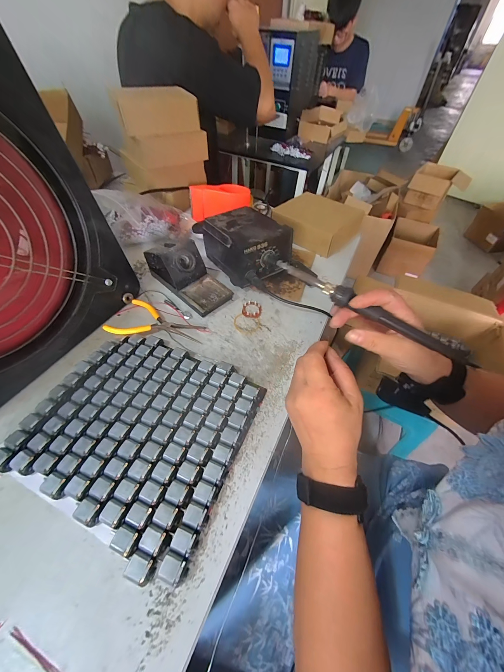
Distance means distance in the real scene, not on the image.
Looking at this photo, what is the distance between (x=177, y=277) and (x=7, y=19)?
1.47m

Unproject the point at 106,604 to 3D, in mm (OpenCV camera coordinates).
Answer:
(-121, 224, 207)

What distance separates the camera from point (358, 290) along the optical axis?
74.0 cm

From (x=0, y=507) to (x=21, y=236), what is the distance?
0.28m

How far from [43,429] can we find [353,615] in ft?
1.12

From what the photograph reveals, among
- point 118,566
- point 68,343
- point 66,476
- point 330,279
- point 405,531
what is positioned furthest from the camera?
point 330,279

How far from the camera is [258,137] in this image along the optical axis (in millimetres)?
1302

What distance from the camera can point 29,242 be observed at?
0.29 meters

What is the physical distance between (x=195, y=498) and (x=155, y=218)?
496 millimetres

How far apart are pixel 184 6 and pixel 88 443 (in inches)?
43.17

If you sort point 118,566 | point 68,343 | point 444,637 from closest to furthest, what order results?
point 444,637, point 118,566, point 68,343

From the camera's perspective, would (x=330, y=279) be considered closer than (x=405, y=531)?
No

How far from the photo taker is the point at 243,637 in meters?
0.28

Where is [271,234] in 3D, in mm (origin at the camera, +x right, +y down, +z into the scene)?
(32, -171, 420)

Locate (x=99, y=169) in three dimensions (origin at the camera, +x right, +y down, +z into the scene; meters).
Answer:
(-0.411, -0.451, 0.673)

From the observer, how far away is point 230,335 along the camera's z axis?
0.40 m

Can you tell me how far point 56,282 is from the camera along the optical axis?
1.061ft

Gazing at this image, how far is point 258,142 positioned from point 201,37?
0.77 meters

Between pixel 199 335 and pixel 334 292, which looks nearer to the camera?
pixel 334 292

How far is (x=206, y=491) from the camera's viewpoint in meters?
0.25

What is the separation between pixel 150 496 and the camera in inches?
9.63

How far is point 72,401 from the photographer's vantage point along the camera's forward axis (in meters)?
0.30

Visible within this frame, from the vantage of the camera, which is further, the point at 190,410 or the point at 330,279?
the point at 330,279
